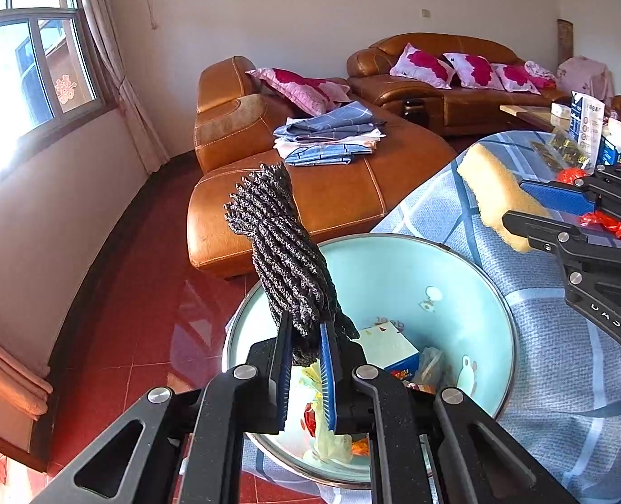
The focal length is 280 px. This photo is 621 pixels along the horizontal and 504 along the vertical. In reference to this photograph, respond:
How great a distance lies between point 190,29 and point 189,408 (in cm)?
273.8

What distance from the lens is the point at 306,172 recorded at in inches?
34.15

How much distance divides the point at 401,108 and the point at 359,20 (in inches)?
47.55

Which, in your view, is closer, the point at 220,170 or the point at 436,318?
the point at 436,318

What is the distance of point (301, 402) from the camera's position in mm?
265

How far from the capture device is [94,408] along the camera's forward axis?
69.4 centimetres

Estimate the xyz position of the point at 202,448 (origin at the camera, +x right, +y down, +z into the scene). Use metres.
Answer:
(-0.023, 0.042, 0.045)

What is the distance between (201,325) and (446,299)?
94.1cm

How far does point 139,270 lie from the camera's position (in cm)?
132.3

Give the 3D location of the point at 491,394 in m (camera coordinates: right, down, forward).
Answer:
(0.131, 0.103, 0.149)

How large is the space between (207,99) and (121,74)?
1.33 m

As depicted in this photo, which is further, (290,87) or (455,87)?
(455,87)

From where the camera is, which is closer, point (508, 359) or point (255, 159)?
point (508, 359)

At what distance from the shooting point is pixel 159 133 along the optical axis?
218.5 centimetres

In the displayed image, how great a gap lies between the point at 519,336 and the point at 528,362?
0.075ft

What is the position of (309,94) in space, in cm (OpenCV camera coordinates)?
(0.0, -80.2, 125.4)

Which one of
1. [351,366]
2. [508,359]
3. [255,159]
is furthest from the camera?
[255,159]

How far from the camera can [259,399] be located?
0.07 m

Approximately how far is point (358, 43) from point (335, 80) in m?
0.54

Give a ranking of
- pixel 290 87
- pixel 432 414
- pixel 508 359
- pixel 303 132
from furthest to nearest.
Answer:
pixel 290 87 → pixel 303 132 → pixel 508 359 → pixel 432 414

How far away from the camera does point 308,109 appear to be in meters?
1.27

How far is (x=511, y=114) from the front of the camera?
109.6 cm

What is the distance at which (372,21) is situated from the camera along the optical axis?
6.110 feet
